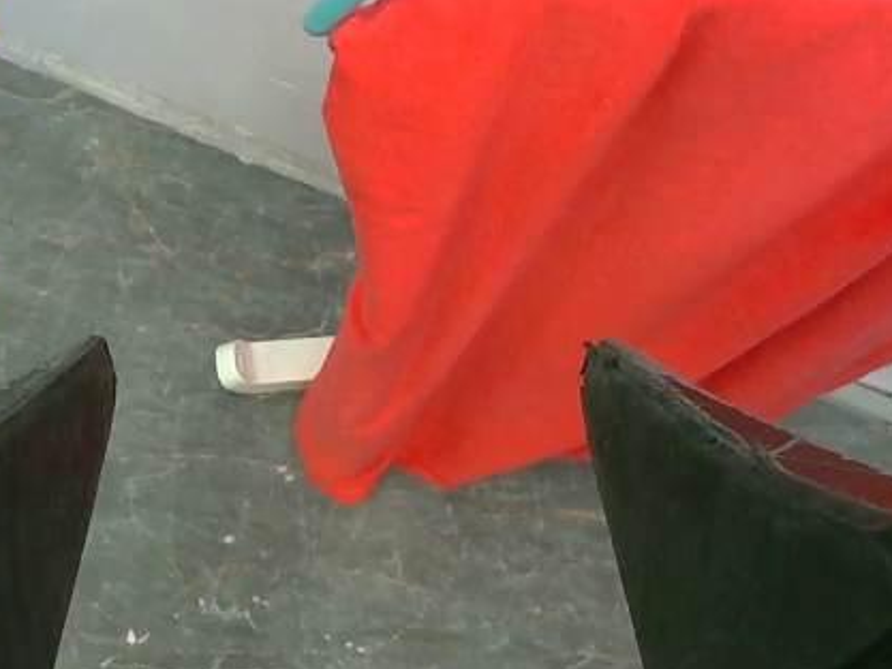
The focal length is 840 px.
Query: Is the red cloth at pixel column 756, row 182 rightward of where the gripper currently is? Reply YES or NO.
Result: YES
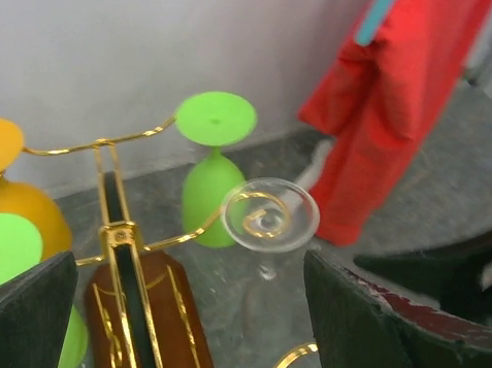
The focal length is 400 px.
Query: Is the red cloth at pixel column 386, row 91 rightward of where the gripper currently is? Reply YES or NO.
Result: YES
